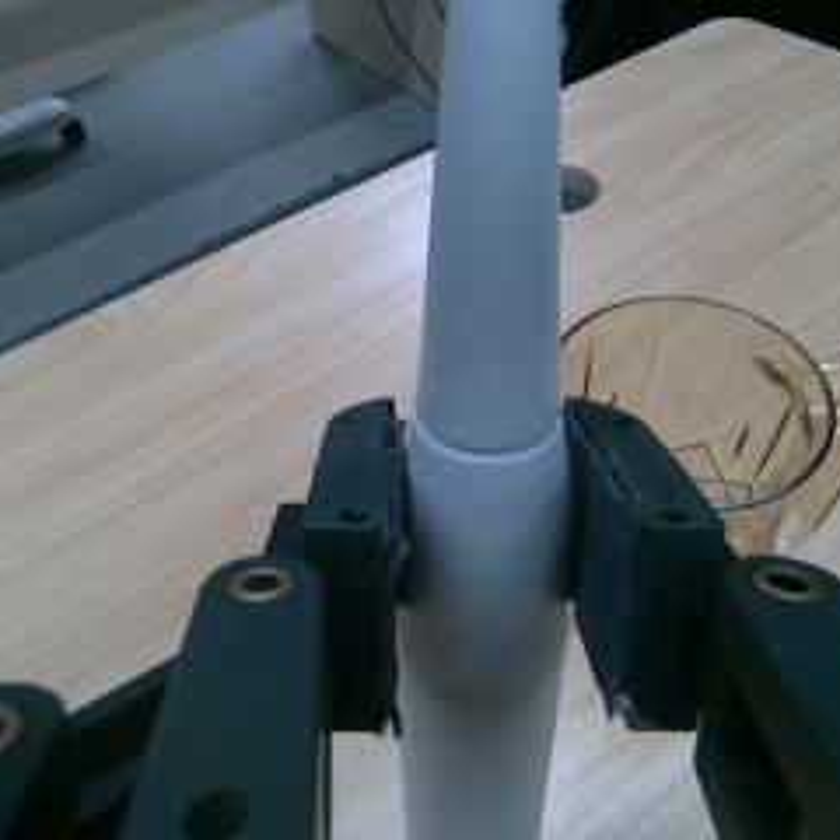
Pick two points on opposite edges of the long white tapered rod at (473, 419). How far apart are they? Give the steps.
Physical size ≈ 1.7 cm
Edges: (413, 417), (557, 422)
Size in pixels = √((557 - 413)² + (422 - 417)²) = 144 px
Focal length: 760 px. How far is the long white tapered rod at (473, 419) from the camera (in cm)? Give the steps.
Distance from the camera = focal length · physical size / size in pixels = 760 · 1.7 / 144 = 9.0 cm
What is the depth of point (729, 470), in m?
0.261
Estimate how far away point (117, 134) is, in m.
1.756
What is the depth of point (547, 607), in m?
0.096
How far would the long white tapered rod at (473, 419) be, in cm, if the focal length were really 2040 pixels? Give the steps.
Distance from the camera = focal length · physical size / size in pixels = 2040 · 1.7 / 144 = 24.1 cm
